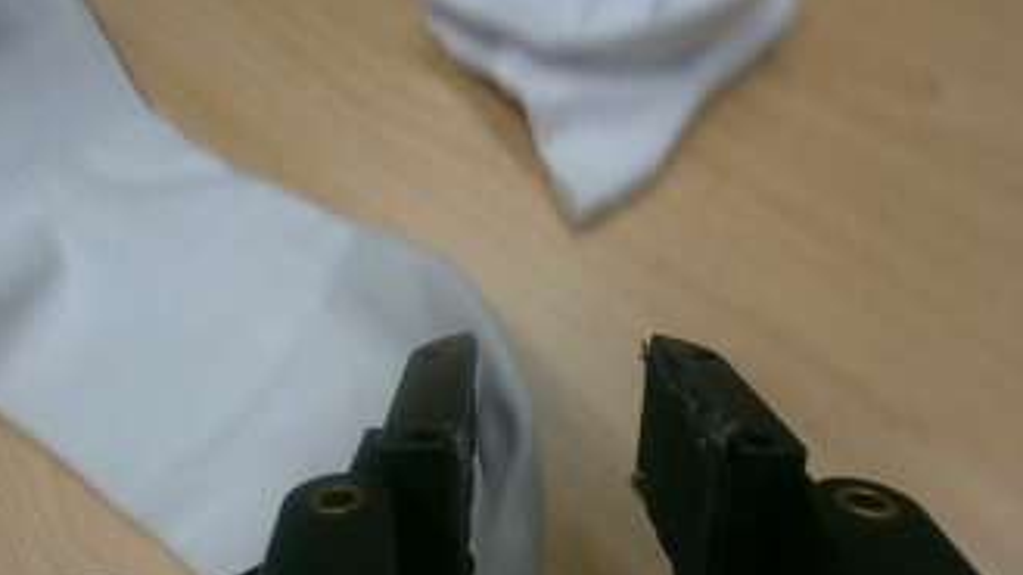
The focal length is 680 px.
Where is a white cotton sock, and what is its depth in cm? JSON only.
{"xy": [172, 315], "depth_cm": 15.9}
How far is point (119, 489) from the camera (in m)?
0.142
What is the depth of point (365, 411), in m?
0.147
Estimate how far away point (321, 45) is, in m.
0.200
